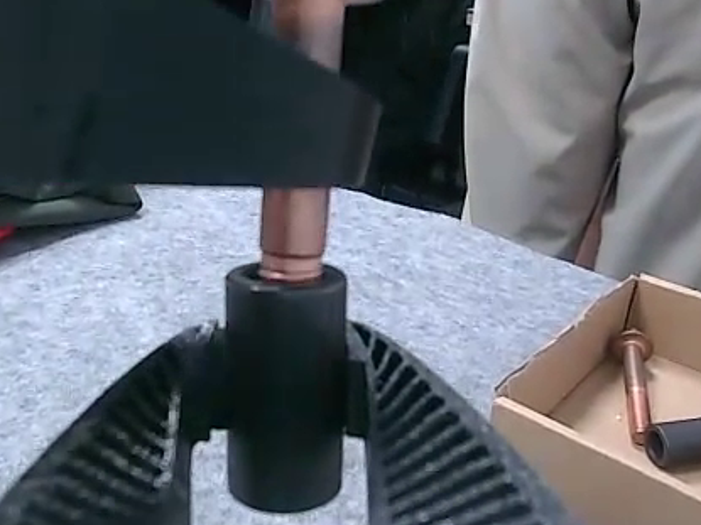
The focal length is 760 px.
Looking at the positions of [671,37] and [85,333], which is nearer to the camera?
[85,333]

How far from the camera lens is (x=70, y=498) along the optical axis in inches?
3.53

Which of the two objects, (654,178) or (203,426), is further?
(654,178)

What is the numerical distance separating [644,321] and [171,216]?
1.058 feet

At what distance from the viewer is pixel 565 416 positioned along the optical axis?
356mm

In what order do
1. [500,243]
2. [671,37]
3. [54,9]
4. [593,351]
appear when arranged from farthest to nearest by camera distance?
[671,37], [500,243], [593,351], [54,9]

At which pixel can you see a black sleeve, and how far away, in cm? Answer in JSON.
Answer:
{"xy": [288, 353], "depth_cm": 12.0}

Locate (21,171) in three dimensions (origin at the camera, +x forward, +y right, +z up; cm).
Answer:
(7.1, -3.1, 0.9)

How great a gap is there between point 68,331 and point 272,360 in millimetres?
320

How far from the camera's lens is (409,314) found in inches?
17.04

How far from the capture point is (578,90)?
65.8 cm

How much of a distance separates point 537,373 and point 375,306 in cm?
12.6

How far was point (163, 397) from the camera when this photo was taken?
110 mm

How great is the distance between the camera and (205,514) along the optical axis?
0.296 metres

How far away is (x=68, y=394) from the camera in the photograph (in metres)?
0.360

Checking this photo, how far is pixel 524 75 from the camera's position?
0.673 meters

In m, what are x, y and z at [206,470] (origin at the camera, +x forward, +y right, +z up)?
(0.316, -0.059, -0.085)

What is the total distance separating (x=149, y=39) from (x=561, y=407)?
0.319 meters
